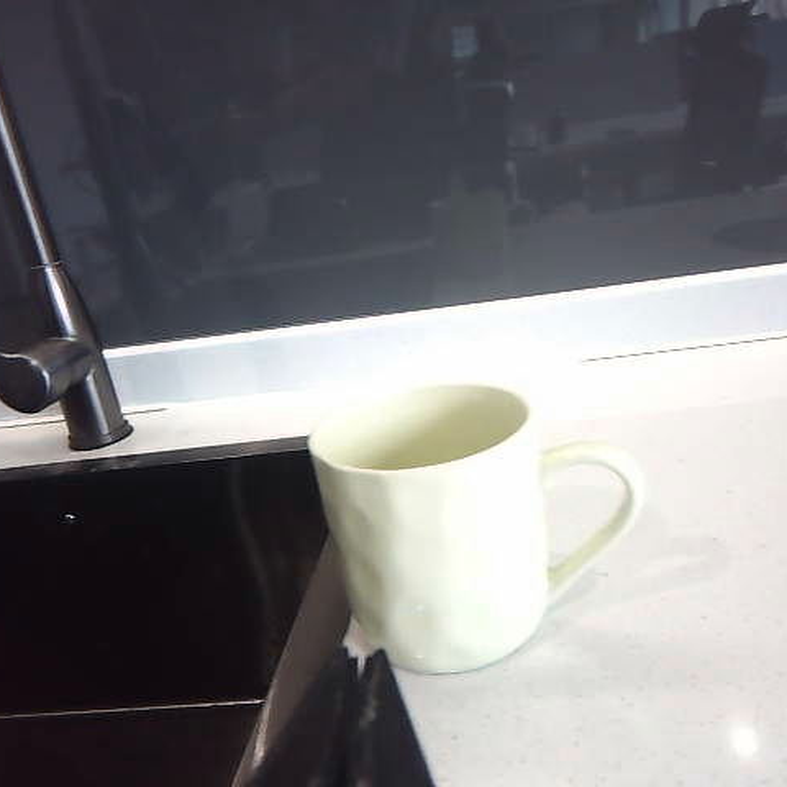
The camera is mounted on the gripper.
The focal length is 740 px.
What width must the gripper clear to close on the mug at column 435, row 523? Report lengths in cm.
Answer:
roughly 11.6cm
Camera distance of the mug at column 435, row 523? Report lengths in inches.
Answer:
10.2in, roughly.
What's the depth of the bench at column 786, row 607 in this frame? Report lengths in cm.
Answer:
Close to 29.7cm.
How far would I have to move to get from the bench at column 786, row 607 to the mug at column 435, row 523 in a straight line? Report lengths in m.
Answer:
Approximately 0.149m.
